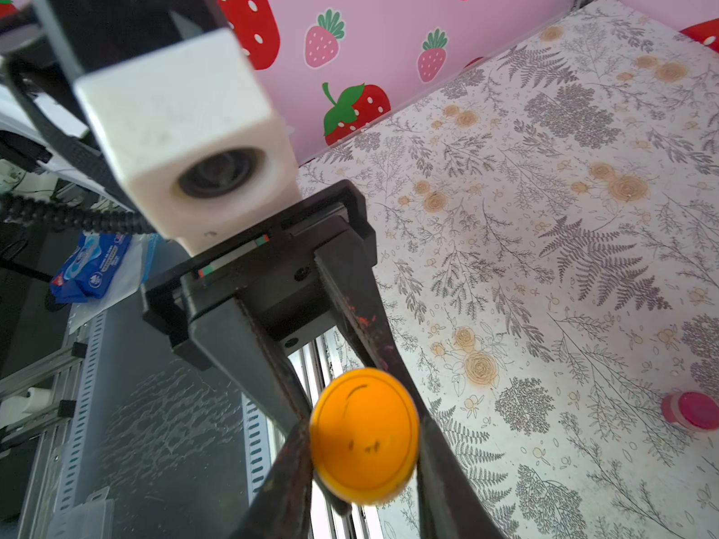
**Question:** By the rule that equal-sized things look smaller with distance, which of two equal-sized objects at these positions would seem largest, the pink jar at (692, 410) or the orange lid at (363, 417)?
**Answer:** the orange lid

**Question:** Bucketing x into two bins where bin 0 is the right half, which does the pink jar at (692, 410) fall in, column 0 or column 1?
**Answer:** column 0

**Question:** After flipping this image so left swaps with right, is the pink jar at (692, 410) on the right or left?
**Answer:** left

